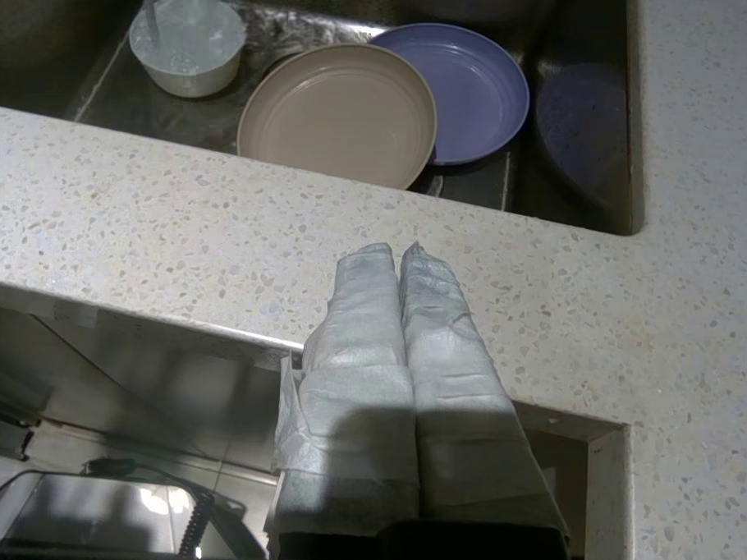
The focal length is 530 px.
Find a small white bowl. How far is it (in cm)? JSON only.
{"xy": [189, 44], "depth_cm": 54.9}
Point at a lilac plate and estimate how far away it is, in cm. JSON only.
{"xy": [480, 91], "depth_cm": 55.5}
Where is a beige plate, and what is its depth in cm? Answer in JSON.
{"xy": [336, 112], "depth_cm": 51.7}
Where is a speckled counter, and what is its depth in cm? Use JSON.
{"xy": [62, 222], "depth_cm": 25.4}
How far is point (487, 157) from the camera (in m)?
0.528
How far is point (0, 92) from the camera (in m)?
0.452
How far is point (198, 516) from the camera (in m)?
0.716
